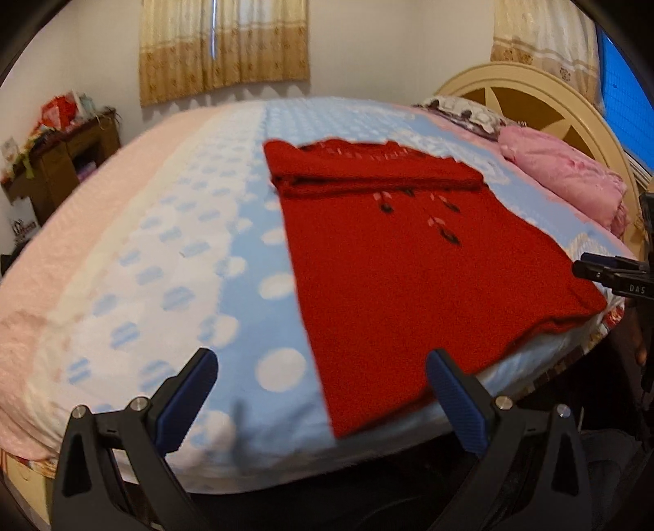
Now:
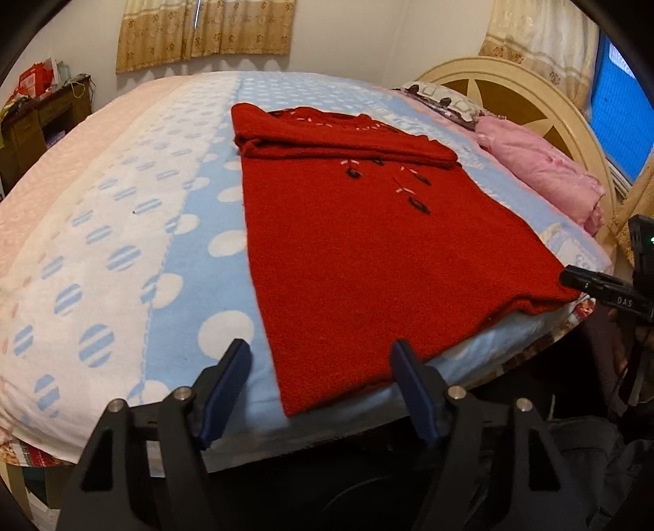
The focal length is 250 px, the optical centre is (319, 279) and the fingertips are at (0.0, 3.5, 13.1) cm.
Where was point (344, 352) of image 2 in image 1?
[384, 382]
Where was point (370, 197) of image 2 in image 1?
[403, 231]
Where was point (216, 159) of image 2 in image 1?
[255, 199]
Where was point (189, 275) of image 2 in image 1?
[243, 317]
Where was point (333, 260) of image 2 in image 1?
[373, 298]
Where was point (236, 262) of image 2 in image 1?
[287, 304]
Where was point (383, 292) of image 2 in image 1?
[419, 325]
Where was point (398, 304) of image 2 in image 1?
[432, 336]
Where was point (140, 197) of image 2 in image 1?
[186, 239]
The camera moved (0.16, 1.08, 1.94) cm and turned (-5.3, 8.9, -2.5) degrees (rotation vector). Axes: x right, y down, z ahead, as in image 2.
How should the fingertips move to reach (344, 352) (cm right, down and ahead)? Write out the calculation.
Same point in image 1: (384, 382)
Lens distortion: small
With the camera's turn undone = (384, 382) rotated by (5.3, -8.9, 2.5) degrees = (339, 355)
Disparity in x = 339 - 344 = -5 px, too small to triangulate
Depth ~ 11.4 cm
Right of the camera = (x - centre x) * depth / focal length = (344 - 319) * 11.4 / 250 = 1.1 cm
Down from the camera = (y - centre y) * depth / focal length = (352 - 279) * 11.4 / 250 = 3.3 cm
Offset = (right, down, depth) - fingertips = (1.1, 3.3, 11.4) - (0.0, 3.5, 13.1) = (1.1, -0.2, -1.7) cm
Between the fingers? yes
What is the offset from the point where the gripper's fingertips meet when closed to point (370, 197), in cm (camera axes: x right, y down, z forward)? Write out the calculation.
Same point in image 1: (403, 231)
Lens distortion: too large to triangulate
Depth ~ 23.1 cm
Right of the camera ~ 4.9 cm
Down from the camera ~ -8.0 cm
Offset = (right, down, depth) - fingertips = (4.9, -8.0, 23.1) - (0.0, 3.5, 13.1) = (4.9, -11.5, 10.0) cm
Between the fingers? no
